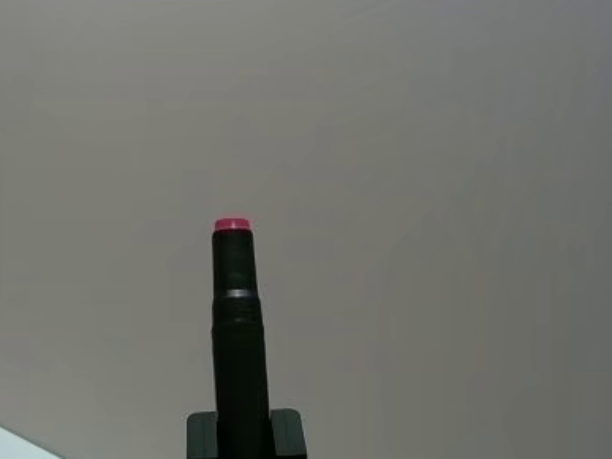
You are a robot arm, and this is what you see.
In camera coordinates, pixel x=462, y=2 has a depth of 0.465 m.
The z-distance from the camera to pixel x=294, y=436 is 0.158 m.
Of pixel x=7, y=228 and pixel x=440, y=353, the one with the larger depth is pixel x=7, y=228.
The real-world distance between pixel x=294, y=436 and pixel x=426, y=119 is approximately 0.359 m.
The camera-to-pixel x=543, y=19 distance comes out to 0.448 m.
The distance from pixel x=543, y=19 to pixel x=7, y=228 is 0.524 m.
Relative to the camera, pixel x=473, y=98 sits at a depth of 0.466 m.
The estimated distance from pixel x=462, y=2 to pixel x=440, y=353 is 0.257 m.
